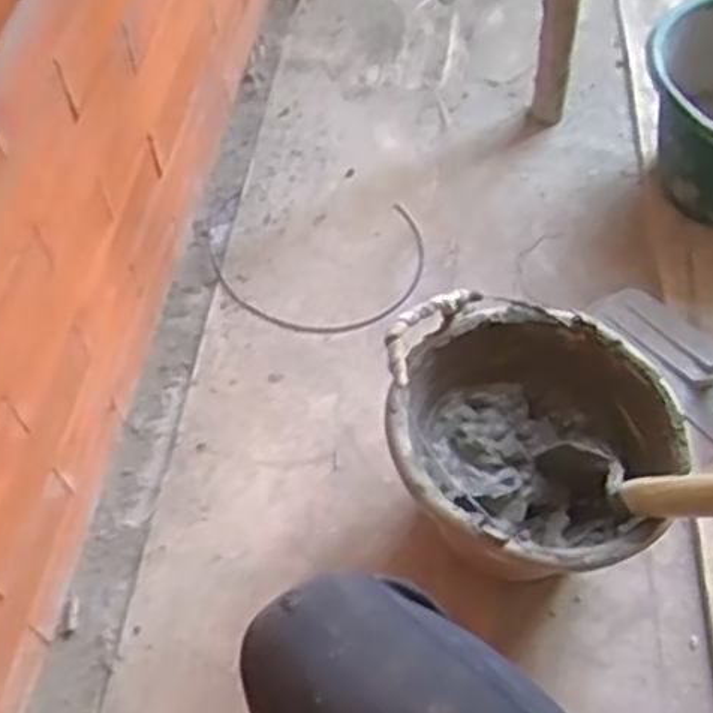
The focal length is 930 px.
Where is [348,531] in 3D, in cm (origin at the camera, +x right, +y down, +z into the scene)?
(-0.8, 17.1, 91.3)

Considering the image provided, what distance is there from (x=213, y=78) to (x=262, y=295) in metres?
0.28

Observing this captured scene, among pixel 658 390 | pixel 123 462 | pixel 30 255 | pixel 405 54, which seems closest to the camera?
pixel 30 255

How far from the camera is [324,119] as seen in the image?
3.974ft

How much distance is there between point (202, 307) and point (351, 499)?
28.8 cm

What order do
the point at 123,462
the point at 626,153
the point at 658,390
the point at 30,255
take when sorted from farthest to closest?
the point at 626,153, the point at 123,462, the point at 658,390, the point at 30,255

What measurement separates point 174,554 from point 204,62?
560 mm

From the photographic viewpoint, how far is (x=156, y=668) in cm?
84.3

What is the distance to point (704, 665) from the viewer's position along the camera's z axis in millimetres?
821

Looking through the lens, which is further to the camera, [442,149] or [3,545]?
[442,149]

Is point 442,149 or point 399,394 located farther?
point 442,149

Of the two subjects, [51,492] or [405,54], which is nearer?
[51,492]

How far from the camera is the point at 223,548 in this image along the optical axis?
2.982ft

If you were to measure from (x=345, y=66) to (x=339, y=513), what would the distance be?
0.63 metres

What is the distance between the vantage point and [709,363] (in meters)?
1.00

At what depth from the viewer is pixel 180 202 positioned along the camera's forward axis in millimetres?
1075

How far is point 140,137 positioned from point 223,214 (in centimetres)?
21.1

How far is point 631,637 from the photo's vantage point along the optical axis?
84.4 cm

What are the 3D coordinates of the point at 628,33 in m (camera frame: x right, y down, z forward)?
(0.372, -0.441, 1.272)

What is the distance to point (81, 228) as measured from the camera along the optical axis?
82.1 cm

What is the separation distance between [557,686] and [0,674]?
47.7cm

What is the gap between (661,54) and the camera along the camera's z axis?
3.290ft

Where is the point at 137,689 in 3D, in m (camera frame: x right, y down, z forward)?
(-0.194, 0.297, 0.836)
